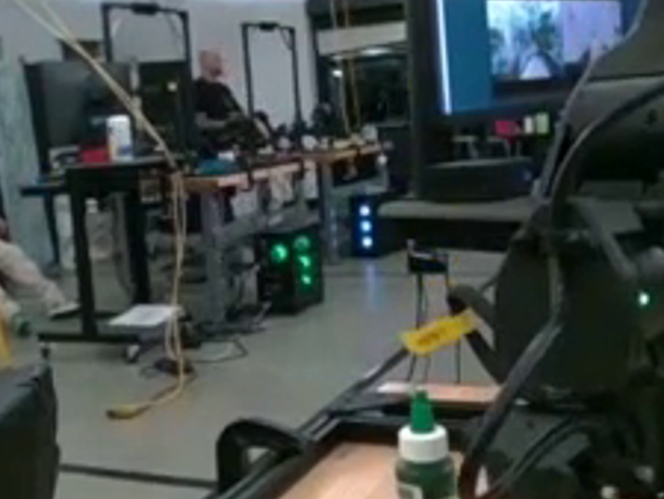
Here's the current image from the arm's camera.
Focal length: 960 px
Operator: What's the extra depth of the spot at pixel column 72, row 16 beyond the spot at pixel column 193, row 95?
Robot: About 0.90 meters
Operator: Which of the spot at pixel column 435, row 234 and the spot at pixel column 36, row 426 is at the front, depth-wise?
Robot: The spot at pixel column 36, row 426
Operator: Need depth of the spot at pixel column 228, row 122 from the camera.
Robot: About 4.72 meters
Operator: From the spot at pixel column 75, row 255, how far is the spot at pixel column 36, row 426?
Robot: About 4.67 meters
Operator: Would the spot at pixel column 75, row 255 be more than 10 meters from the camera in this shot?
Robot: No
Operator: Say whether the spot at pixel column 550, row 459 is located less than 1 meter from the camera that shot this.
Robot: Yes
